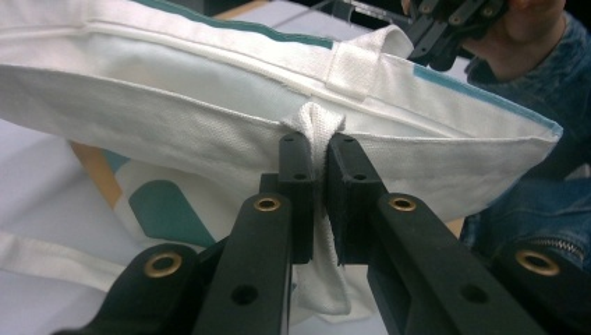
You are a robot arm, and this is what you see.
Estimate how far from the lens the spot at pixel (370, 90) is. 16.9 centimetres.
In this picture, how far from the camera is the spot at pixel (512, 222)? 30.9 centimetres.
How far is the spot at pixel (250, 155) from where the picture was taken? 12.9 centimetres.
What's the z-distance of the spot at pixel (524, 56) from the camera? 27.2 centimetres.
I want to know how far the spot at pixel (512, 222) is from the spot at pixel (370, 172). 30.6 centimetres.
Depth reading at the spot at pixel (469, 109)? 16.1 centimetres.
